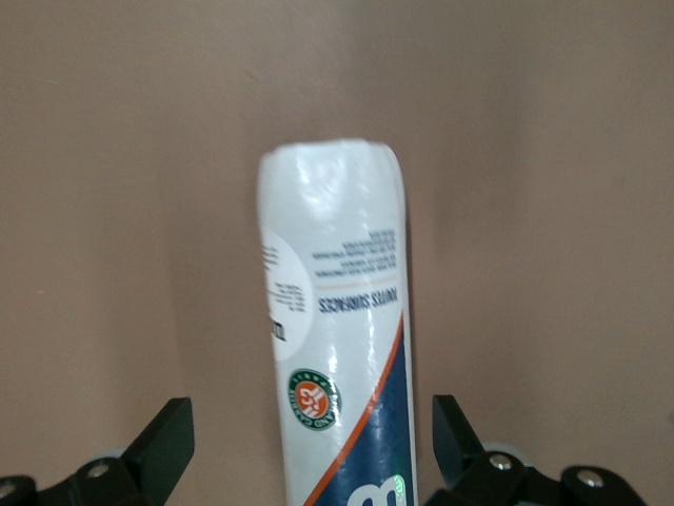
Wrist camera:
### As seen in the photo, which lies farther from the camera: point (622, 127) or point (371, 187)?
Between point (622, 127) and point (371, 187), the one lying at greater depth is point (622, 127).

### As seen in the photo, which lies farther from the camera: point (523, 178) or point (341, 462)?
Between point (523, 178) and point (341, 462), the one lying at greater depth is point (523, 178).

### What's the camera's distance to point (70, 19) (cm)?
The scene depth at point (70, 19) is 25 cm.

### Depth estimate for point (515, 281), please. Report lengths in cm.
The range from the camera to point (515, 281) is 25 cm.

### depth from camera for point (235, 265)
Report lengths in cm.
Seen from the camera, point (235, 265) lies at a depth of 26 cm.

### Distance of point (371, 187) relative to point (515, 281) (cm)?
Going straight from point (515, 281) to point (371, 187) covers 12 cm.

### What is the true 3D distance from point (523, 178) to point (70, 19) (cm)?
As the crow flies, point (523, 178) to point (70, 19) is 29 cm.

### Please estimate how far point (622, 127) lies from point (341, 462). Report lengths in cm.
In the real scene, point (622, 127) and point (341, 462) are separated by 24 cm, point to point.

